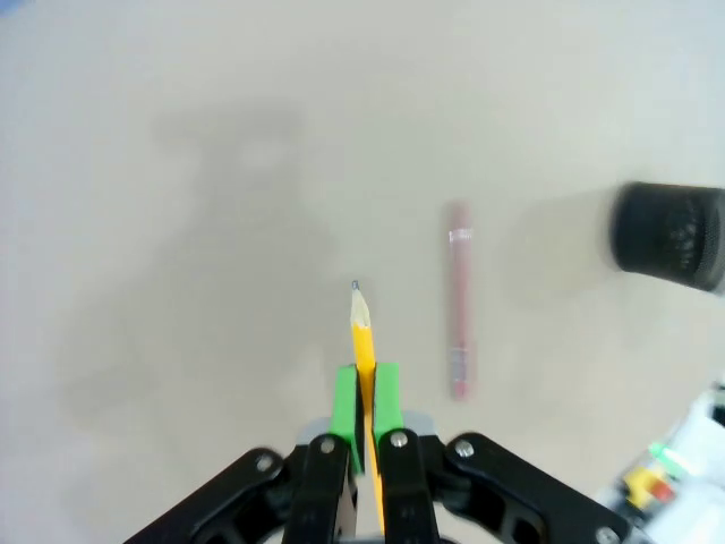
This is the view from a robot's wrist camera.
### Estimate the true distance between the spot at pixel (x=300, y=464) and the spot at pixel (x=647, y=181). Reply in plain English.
Going straight from the spot at pixel (x=300, y=464) to the spot at pixel (x=647, y=181) covers 369 millimeters.

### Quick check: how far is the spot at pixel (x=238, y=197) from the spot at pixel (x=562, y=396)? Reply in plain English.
The straight-line distance between the spot at pixel (x=238, y=197) and the spot at pixel (x=562, y=396) is 306 millimeters.

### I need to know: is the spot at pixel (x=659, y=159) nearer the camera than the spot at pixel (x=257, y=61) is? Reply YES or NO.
NO

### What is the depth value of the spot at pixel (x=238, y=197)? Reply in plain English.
The depth at the spot at pixel (x=238, y=197) is 218 millimeters.

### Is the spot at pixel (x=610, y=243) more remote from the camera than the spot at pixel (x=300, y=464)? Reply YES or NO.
YES

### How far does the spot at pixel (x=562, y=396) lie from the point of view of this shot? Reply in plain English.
Along the camera's viewing axis, the spot at pixel (x=562, y=396) is 326 millimeters out.

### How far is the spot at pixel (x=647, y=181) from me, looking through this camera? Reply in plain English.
The camera is separated from the spot at pixel (x=647, y=181) by 306 millimeters.

